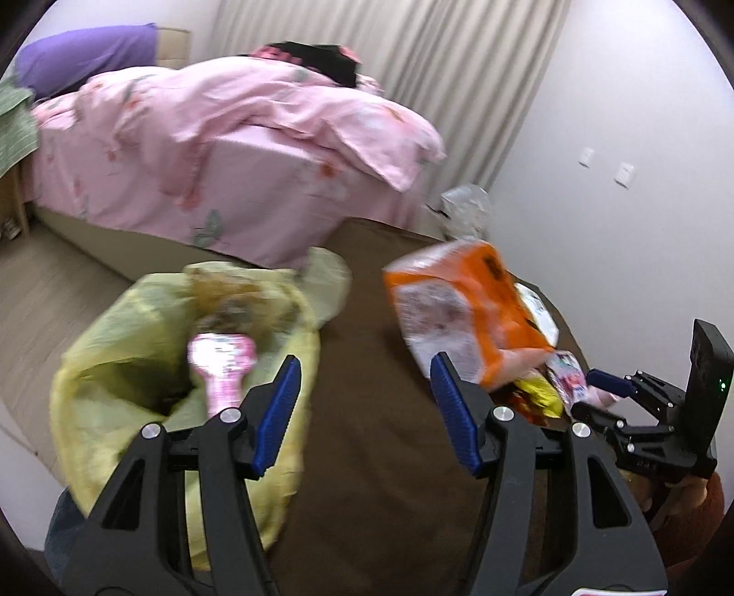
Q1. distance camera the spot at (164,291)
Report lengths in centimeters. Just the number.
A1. 20.2

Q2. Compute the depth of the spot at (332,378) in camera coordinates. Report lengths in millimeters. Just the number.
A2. 215

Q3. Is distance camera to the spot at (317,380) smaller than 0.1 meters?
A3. Nope

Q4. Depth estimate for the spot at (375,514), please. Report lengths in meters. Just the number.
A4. 0.145

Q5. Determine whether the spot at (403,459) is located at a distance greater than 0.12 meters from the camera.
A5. Yep

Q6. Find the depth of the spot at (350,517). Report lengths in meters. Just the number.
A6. 0.139

